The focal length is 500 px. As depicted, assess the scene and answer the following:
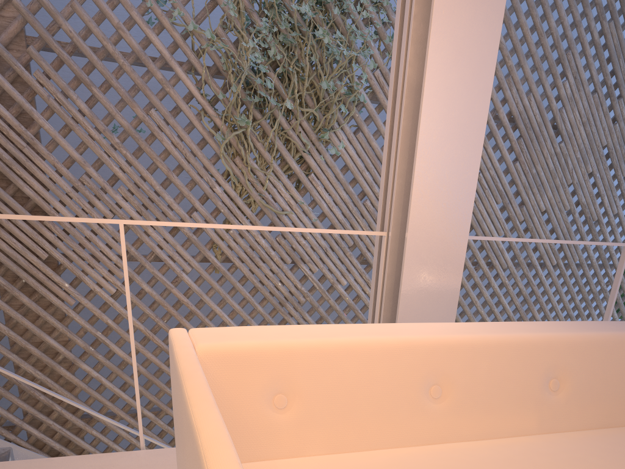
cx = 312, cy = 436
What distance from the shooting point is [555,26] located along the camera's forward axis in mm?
2668

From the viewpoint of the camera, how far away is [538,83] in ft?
9.25

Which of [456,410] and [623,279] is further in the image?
[623,279]

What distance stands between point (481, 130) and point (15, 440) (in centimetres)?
229

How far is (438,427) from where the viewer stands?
29.9 inches

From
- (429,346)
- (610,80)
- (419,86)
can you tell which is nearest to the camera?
(429,346)

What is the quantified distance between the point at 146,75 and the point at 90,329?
1083mm

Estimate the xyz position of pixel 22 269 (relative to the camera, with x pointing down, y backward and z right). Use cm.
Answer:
(-73, -219, -126)

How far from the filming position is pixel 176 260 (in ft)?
7.71

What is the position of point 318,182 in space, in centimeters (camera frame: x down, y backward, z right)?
(-125, -248, 3)

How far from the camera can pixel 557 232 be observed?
3.21 meters

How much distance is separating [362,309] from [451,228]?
1.86 m

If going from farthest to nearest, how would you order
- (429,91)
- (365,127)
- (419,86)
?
1. (365,127)
2. (419,86)
3. (429,91)

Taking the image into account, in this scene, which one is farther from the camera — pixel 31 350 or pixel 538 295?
pixel 538 295

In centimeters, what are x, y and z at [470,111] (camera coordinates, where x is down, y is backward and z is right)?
(-64, -99, 31)

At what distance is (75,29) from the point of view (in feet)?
9.91

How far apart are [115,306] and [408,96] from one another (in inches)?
67.0

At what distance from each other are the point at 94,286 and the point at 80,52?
2.95ft

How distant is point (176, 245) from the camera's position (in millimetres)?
2322

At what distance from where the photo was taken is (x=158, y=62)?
2.08m

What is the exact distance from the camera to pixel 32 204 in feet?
6.87

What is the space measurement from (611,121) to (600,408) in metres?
3.16

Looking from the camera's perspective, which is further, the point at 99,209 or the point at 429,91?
the point at 99,209
